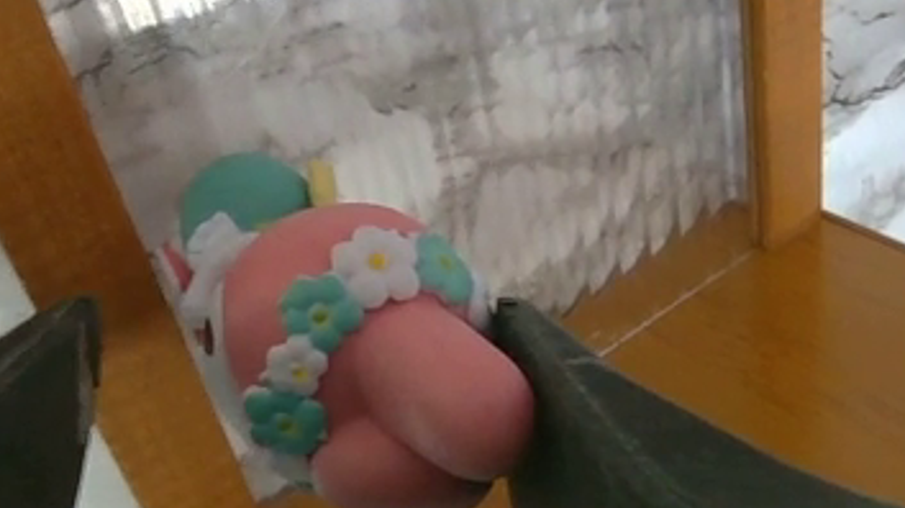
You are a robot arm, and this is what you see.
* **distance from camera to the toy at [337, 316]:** 5 inches
